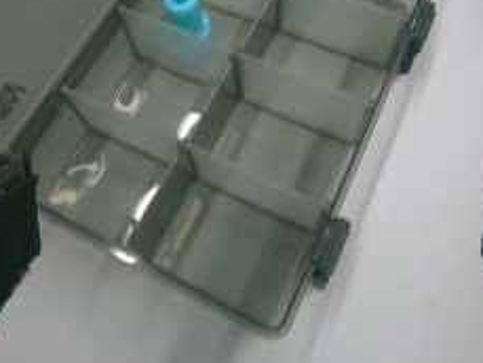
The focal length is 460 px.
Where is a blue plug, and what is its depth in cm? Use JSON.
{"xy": [188, 9], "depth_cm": 22.3}
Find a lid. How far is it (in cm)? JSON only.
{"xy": [13, 22], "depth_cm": 27.4}
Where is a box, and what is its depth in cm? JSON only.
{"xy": [268, 85], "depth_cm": 21.5}
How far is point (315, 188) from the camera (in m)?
0.22
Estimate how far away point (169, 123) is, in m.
0.24
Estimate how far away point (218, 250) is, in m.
0.21
